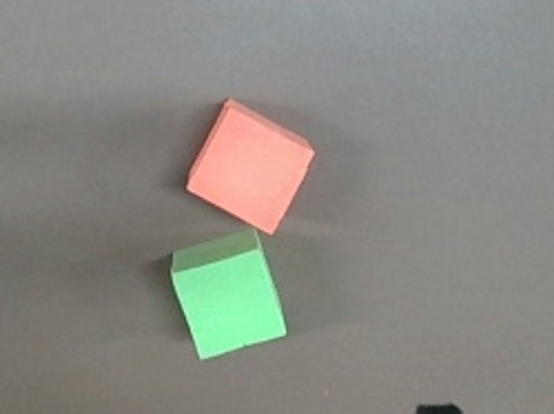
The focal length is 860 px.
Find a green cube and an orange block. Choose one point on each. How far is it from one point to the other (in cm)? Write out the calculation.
Green cube: at (224, 282), depth ≈ 54.2 cm
Orange block: at (249, 171), depth ≈ 53.4 cm
Gap in the image plane ≈ 7.2 cm
Depth gap = 54.2 − 53.4 = 0.8 cm
Straight-line distance = √(gap in the image plane² + depth gap²) = √(7.2² + 0.8²) = 7.2 cm
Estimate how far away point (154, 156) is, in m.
0.592
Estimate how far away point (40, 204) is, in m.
0.597
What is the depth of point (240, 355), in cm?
60.7
